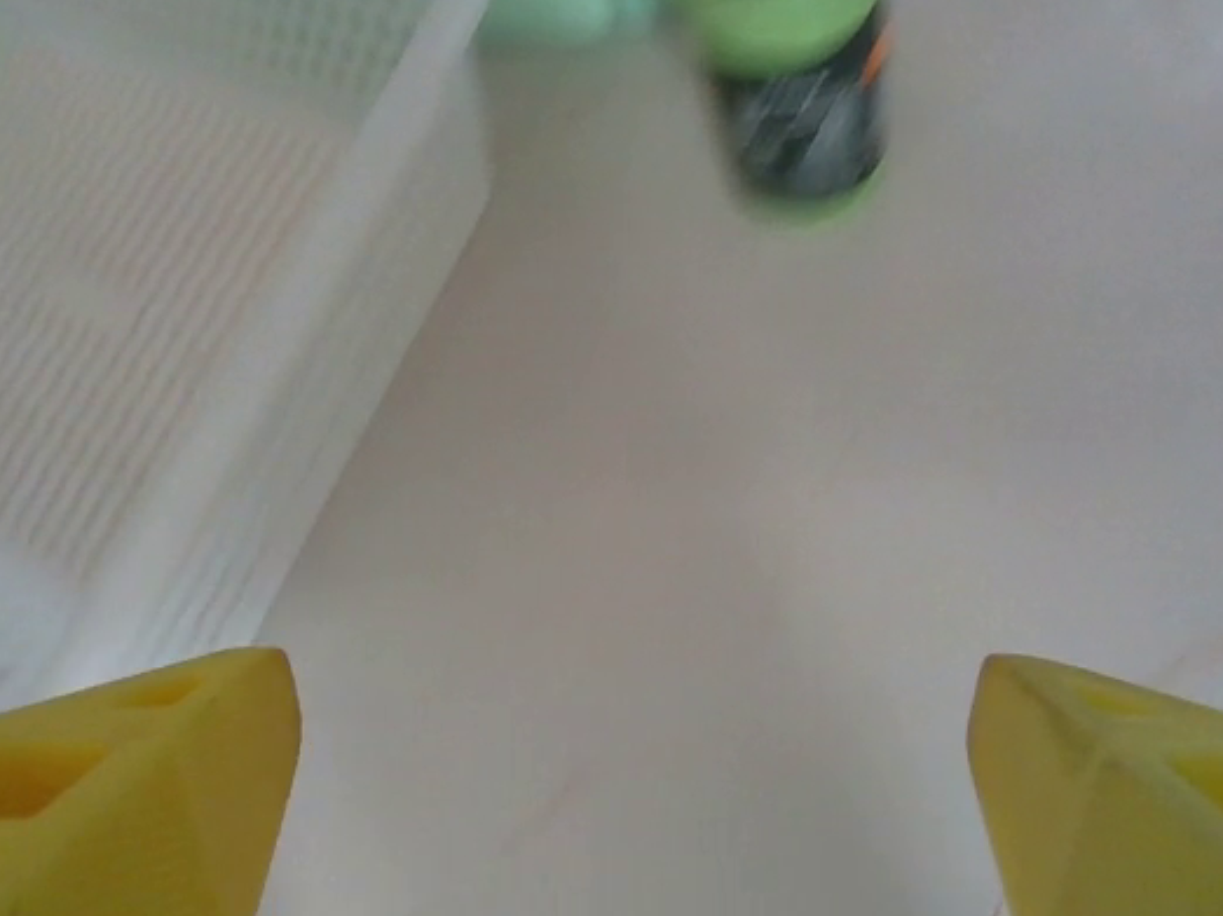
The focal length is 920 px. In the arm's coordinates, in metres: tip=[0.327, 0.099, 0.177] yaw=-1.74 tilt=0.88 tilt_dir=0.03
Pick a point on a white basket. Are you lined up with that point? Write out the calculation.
White basket: pixel (183, 155)
Where the gripper would land if lowered straight down: (776, 729)
Offset right in the picture ≈ -0.215 m
Offset up in the picture ≈ 0.207 m
Picture right, in the arm's axes = (cos(yaw), sin(yaw)) = (cos(-1.74), sin(-1.74)) = (-0.168, -0.986)
Picture up, in the arm's axes = (-sin(yaw), cos(yaw)) = (0.986, -0.168)
Move = offset right × picture right + offset up × picture up = -0.215 × (-0.168, -0.986) + 0.207 × (0.986, -0.168) = (0.240, 0.177) m
Target = tip + move = (0.327, 0.099) + (0.240, 0.177) = (0.567, 0.276) m
Distance to move = √(0.240² + 0.177²) = 0.298 m
Lined up (within 0.02 m)? 0.298 ≥ 0.02, so no
